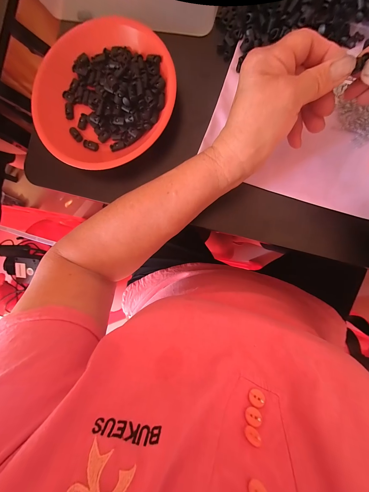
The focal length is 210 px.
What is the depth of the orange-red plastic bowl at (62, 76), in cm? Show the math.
Opposite edges: (104, 16), (104, 169)
True size ~ 20.5 cm
Apparent size = 169 - 16 = 153 px
Distance from the camera = focal length * true size / apparent size = 210 * 20.5 / 153 = 28.1 cm
